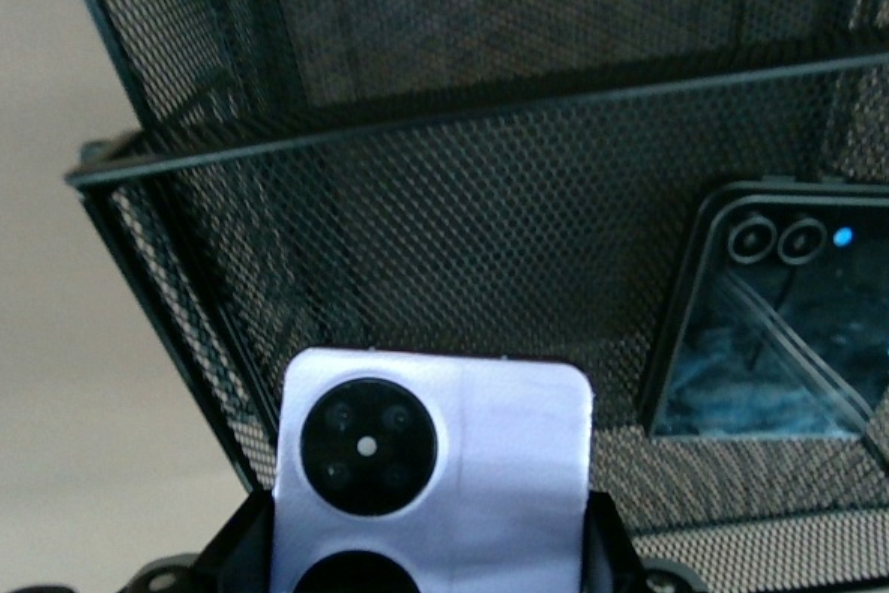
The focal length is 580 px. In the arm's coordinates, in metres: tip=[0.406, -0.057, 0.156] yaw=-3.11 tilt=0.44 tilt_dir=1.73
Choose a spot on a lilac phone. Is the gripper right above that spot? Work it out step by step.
Lilac phone: pixel (440, 457)
Where the gripper would land: (430, 254)
Offset right in the image ≈ 0.003 m
Offset up in the image ≈ 0.029 m (as if seen from straight overhead; perspective puts the point's pixel below the landing spot)
Image right, in the arm's axes = (cos(yaw), sin(yaw)) = (cos(-3.11), sin(-3.11)) = (-1.000, -0.032)
Image up, in the arm's axes = (-sin(yaw), cos(yaw)) = (0.032, -1.000)
Move = offset right * image right + offset up * image up = 0.003 * (-1.000, -0.032) + 0.029 * (0.032, -1.000) = (-0.002, -0.029) m
New position = tip + move = (0.406, -0.057) + (-0.002, -0.029) = (0.404, -0.086) m
Length of the move = sqrt((-0.002)^2 + (-0.029)^2) = 0.029 m
Lined up (within 0.02 m)? 0.029 >= 0.02, so no
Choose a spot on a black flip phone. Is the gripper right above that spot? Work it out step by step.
Black flip phone: pixel (793, 329)
Where the gripper would land: (430, 254)
Offset right in the image ≈ 0.111 m
Offset up in the image ≈ 0.037 m (as if seen from straight overhead; perspective puts the point's pixel below the landing spot)
Image right, in the arm's axes = (cos(yaw), sin(yaw)) = (cos(-3.11), sin(-3.11)) = (-1.000, -0.032)
Image up, in the arm's axes = (-sin(yaw), cos(yaw)) = (0.032, -1.000)
Move = offset right * image right + offset up * image up = 0.111 * (-1.000, -0.032) + 0.037 * (0.032, -1.000) = (-0.110, -0.041) m
New position = tip + move = (0.406, -0.057) + (-0.110, -0.041) = (0.296, -0.098) m
Length of the move = sqrt((-0.110)^2 + (-0.041)^2) = 0.117 m
Lined up (within 0.02 m)? 0.117 >= 0.02, so no
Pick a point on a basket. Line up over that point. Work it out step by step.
Basket: pixel (440, 224)
Where the gripper would land: (430, 254)
Offset right in the image ≈ 0.007 m
Offset up in the image ≈ 0.017 m
Image right, in the arm's axes = (cos(yaw), sin(yaw)) = (cos(-3.11), sin(-3.11)) = (-1.000, -0.032)
Image up, in the arm's axes = (-sin(yaw), cos(yaw)) = (0.032, -1.000)
Move = offset right * image right + offset up * image up = 0.007 * (-1.000, -0.032) + 0.017 * (0.032, -1.000) = (-0.006, -0.017) m
New position = tip + move = (0.406, -0.057) + (-0.006, -0.017) = (0.400, -0.074) m
Length of the move = sqrt((-0.006)^2 + (-0.017)^2) = 0.018 m
Already lined up (within 0.02 m)? 0.018 < 0.02, so yes
